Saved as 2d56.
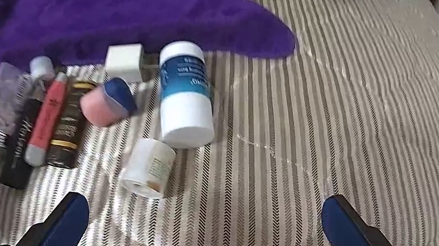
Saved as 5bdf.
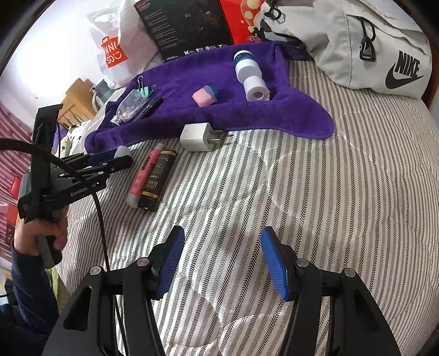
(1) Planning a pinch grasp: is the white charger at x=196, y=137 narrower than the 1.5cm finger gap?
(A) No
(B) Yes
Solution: A
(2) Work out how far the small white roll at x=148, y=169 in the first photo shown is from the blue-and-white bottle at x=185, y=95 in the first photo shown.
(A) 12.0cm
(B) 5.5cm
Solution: B
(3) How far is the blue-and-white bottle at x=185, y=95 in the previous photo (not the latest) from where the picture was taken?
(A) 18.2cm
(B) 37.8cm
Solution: A
